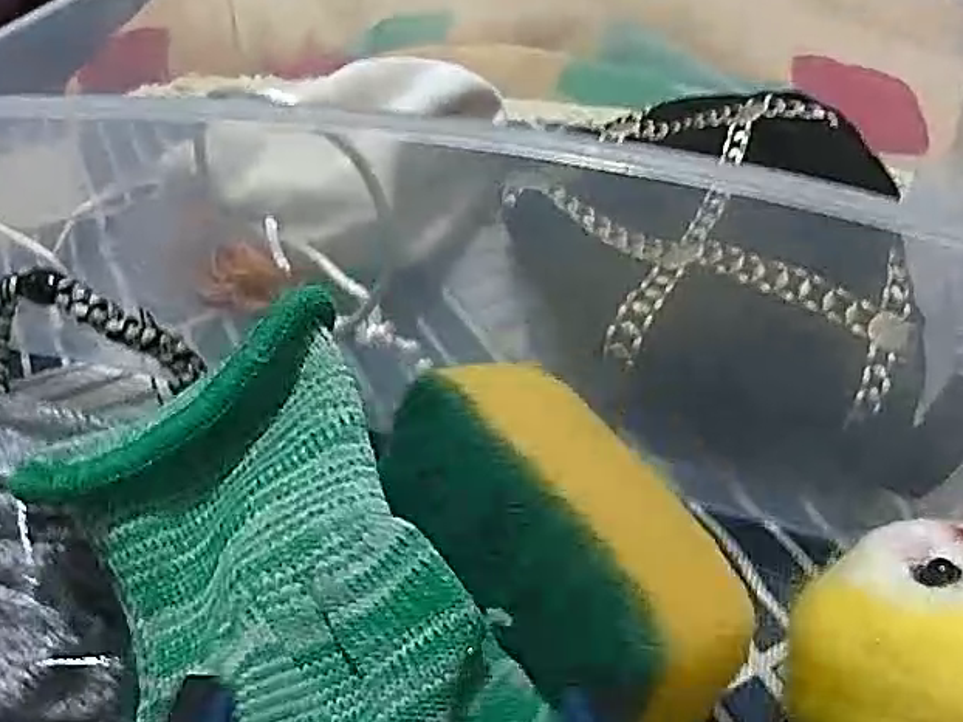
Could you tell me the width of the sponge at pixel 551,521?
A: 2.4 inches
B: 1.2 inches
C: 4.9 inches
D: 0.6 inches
B
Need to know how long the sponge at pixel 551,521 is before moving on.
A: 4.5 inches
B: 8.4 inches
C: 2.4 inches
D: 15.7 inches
C
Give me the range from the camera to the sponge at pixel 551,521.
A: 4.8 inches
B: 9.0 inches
A
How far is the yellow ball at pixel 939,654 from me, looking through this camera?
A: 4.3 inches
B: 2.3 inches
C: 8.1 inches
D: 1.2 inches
A
